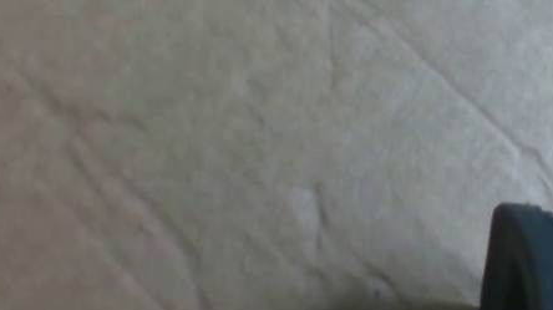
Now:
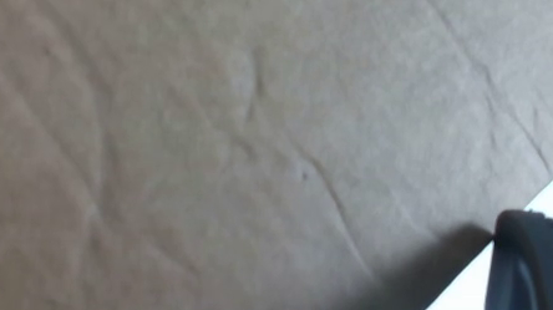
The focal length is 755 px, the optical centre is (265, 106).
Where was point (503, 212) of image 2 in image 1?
moved
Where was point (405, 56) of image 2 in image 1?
[454, 158]
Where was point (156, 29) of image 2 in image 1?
[226, 187]
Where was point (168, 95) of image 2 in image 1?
[246, 243]
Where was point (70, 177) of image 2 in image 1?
out of view
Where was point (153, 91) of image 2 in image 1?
[233, 243]
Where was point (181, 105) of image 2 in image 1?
[258, 250]
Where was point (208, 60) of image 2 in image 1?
[275, 204]
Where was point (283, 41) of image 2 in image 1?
[338, 171]
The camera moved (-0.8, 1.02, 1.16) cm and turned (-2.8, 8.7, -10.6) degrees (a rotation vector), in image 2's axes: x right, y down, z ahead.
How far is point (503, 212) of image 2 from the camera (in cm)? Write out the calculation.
Same point in image 1: it moved, so can't triangulate
Depth ≈ 8.6 cm
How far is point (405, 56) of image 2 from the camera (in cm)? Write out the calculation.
Same point in image 1: (454, 158)
Lens distortion: small
With the camera's turn undone = (454, 158) rotated by (2.8, -8.7, 10.6) degrees = (327, 143)
Shift in y = 143 - 56 = 87 px
Pixels from centre = 143 - 106 = 37 px
Depth = (focal length * move down - pixels from centre * move ahead) / shift = (755 * 1.02 - 37 * 1.16) / 87 = (770.1 - 42.92) / 87 = 727.18 / 87 = 8.4 cm
